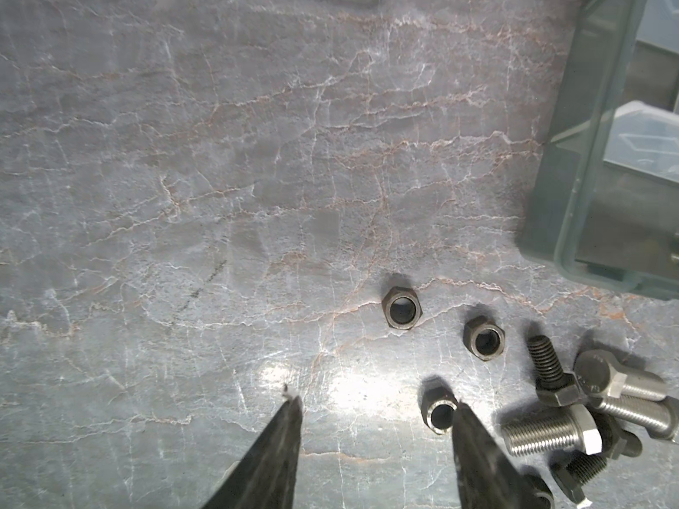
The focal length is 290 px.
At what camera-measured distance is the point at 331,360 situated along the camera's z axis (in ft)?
0.583

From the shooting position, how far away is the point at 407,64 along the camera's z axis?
156 millimetres

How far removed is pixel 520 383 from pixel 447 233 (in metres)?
0.102

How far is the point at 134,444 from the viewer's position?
191 millimetres

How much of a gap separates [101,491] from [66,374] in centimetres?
7.1

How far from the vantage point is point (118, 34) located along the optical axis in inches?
6.47

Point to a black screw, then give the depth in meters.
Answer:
[547, 375], 0.156 meters

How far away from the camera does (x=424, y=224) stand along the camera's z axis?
6.49 inches

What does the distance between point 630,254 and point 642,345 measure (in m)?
0.057

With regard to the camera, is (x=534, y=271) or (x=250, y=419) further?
(x=250, y=419)

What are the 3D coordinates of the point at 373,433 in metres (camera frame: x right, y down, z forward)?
(0.022, 0.104, 0.181)

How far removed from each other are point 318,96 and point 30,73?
0.148 metres

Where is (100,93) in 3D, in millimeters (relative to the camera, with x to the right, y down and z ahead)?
(-125, -80, 169)

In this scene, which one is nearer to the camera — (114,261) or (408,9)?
(408,9)

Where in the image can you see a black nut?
[440,416]

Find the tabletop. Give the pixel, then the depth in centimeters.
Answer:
[130, 218], 17.5 centimeters

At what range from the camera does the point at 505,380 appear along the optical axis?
0.172m

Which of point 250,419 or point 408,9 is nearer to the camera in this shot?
point 408,9

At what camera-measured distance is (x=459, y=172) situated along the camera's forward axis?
16.0 centimetres

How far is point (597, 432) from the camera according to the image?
14.8 cm
